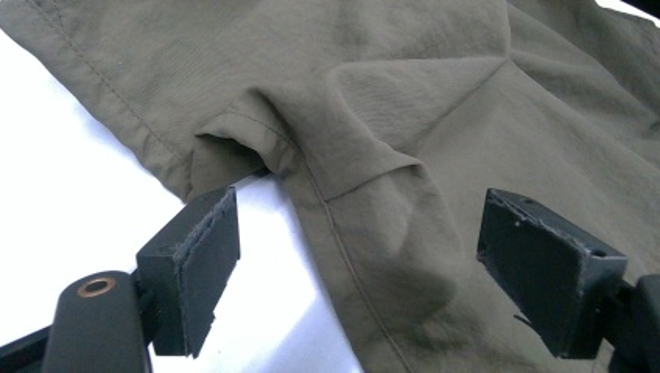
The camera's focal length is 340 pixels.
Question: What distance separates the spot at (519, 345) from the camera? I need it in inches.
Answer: 5.1 in.

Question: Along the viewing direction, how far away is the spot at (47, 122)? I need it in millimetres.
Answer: 143 mm.

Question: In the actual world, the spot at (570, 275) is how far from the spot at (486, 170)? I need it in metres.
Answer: 0.121 m.

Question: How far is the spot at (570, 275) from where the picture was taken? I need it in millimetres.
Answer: 68 mm.

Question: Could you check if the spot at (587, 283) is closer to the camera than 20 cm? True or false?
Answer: True.

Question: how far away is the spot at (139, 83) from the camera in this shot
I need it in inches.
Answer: 6.0 in.

